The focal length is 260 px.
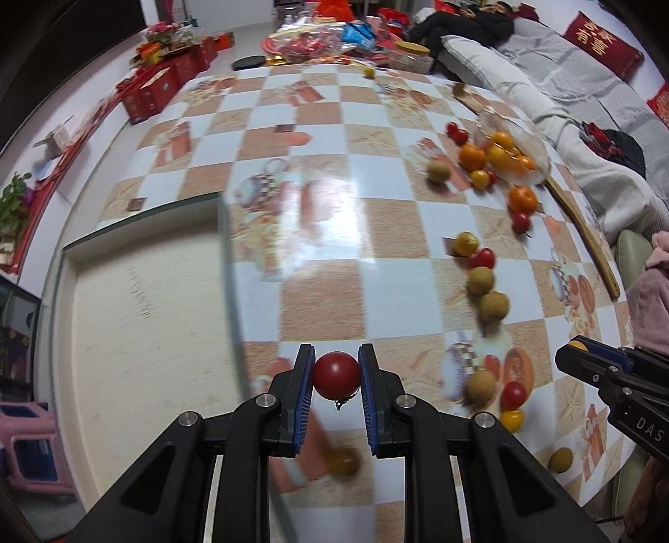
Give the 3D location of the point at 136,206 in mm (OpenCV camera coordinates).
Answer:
(-234, -92, 223)

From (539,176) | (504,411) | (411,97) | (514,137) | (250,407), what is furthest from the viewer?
(411,97)

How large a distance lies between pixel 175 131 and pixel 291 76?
22.8 cm

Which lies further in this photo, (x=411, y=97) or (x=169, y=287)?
(x=411, y=97)

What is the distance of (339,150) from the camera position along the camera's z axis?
26.4 centimetres

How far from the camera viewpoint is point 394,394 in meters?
0.08

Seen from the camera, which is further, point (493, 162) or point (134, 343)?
point (493, 162)

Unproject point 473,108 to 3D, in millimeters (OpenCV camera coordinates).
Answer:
(246, -320, 336)

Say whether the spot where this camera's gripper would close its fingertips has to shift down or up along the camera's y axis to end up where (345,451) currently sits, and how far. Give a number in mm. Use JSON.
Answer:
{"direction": "down", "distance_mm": 75}

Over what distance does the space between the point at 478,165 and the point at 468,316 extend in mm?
187

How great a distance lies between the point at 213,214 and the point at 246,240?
0.04m

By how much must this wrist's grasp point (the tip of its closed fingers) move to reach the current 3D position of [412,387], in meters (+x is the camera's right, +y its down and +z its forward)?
(0.056, 0.041, 0.045)

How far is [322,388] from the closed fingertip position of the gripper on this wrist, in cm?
3.2

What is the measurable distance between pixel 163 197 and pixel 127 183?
8.6 cm

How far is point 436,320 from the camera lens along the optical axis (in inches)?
7.73

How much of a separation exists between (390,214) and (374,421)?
0.20 meters

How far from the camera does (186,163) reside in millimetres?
252

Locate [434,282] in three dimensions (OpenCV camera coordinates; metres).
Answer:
(0.083, -0.003, 0.209)

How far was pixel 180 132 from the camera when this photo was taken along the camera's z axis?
275 millimetres

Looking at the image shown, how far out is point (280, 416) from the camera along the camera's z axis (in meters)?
0.07

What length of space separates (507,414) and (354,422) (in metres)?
0.13

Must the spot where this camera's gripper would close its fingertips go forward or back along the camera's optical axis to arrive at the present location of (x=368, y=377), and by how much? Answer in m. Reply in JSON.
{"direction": "back", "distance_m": 0.041}

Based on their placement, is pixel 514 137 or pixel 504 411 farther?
pixel 514 137

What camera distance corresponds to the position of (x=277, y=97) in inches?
12.35

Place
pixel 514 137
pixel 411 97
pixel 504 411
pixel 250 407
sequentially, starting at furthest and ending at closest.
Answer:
pixel 411 97 → pixel 514 137 → pixel 504 411 → pixel 250 407

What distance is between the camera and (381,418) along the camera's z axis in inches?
2.80

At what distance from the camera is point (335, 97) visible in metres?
0.32
